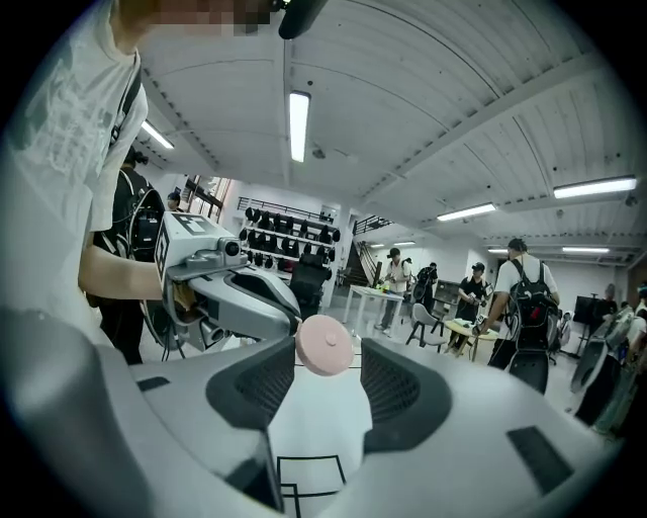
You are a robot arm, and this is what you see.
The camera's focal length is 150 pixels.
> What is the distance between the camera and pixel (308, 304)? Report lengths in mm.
2135
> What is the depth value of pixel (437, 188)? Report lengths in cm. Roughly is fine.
243
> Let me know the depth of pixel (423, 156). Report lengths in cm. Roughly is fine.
167
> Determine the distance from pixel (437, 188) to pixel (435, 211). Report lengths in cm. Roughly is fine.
110
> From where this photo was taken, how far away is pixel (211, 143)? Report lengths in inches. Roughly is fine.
86
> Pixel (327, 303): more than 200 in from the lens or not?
no
